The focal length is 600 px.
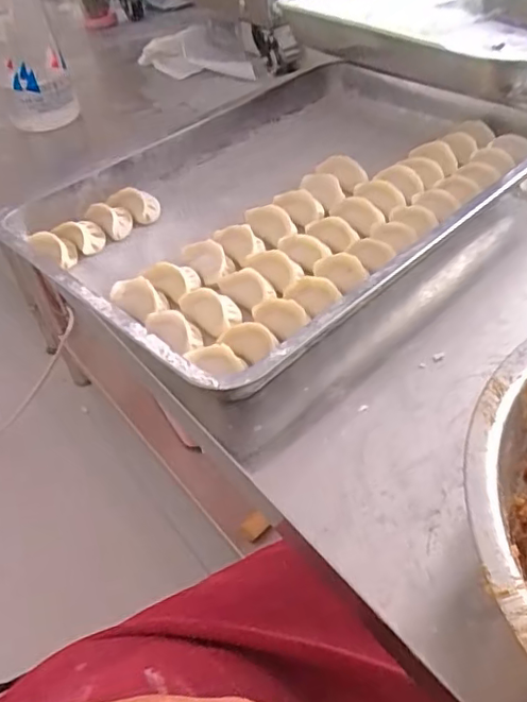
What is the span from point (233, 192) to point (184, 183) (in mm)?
57

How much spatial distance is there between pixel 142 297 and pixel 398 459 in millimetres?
250

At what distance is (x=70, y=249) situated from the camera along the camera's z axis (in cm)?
57.8

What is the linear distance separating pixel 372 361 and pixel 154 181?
34.2cm

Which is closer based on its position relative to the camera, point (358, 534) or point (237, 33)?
point (358, 534)

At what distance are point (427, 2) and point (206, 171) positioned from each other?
463 millimetres

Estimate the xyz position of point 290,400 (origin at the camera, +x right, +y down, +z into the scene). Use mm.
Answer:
(20, 36, 430)

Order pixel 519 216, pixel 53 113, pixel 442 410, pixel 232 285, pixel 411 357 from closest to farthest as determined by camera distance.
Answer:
pixel 442 410, pixel 411 357, pixel 232 285, pixel 519 216, pixel 53 113

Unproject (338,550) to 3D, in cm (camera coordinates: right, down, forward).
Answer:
(4.3, 11.5, 34.3)

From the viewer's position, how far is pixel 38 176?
2.367ft

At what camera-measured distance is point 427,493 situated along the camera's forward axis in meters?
0.361

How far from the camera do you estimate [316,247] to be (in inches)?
20.79

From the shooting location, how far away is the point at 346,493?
366mm

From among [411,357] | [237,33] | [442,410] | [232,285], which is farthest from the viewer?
[237,33]

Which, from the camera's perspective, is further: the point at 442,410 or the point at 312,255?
the point at 312,255

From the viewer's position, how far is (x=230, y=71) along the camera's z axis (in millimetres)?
890

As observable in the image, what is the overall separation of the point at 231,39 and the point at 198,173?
416mm

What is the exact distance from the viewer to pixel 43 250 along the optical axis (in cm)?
56.9

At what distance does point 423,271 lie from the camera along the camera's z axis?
537 mm

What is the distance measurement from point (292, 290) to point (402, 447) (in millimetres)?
160

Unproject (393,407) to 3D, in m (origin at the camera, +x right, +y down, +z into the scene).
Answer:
(0.091, 0.039, 0.415)

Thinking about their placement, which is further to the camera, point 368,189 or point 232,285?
point 368,189

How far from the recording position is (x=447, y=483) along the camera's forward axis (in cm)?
36.4
